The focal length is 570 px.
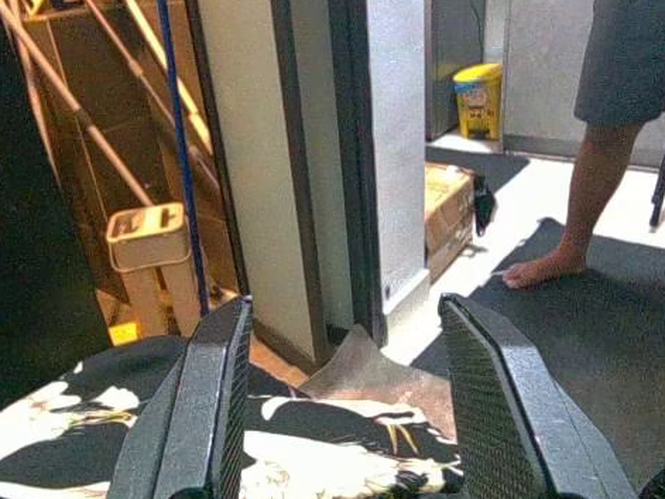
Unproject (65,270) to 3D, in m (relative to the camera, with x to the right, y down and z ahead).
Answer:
(-0.205, 0.016, 0.425)

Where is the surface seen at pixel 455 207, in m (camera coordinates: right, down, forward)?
(0.298, -0.104, 1.418)

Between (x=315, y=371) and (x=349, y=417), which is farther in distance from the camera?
(x=315, y=371)

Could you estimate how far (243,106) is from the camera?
3.315ft

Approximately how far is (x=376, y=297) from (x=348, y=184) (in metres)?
0.25

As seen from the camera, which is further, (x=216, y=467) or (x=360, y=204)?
(x=360, y=204)

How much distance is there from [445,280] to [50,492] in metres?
1.28

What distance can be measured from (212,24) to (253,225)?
37.8cm

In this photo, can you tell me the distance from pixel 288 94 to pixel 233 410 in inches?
34.12

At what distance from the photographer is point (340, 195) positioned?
109.0 cm

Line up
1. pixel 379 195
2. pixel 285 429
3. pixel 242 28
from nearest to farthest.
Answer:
pixel 285 429 → pixel 242 28 → pixel 379 195

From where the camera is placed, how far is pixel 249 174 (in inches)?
42.04

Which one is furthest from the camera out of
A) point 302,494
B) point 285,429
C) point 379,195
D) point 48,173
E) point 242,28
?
point 379,195

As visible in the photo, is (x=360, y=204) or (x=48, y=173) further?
(x=360, y=204)

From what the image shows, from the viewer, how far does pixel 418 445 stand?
0.959 ft

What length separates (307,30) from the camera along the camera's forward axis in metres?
0.93

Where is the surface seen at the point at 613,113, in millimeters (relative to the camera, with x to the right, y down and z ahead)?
(552, -268, 1160)

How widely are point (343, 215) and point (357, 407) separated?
0.79 m

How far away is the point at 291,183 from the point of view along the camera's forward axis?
3.236 ft

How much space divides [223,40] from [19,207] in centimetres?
68.5

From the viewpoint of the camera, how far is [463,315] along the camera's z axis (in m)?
0.10

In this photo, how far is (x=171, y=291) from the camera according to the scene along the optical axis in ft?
4.08

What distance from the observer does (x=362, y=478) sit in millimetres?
245
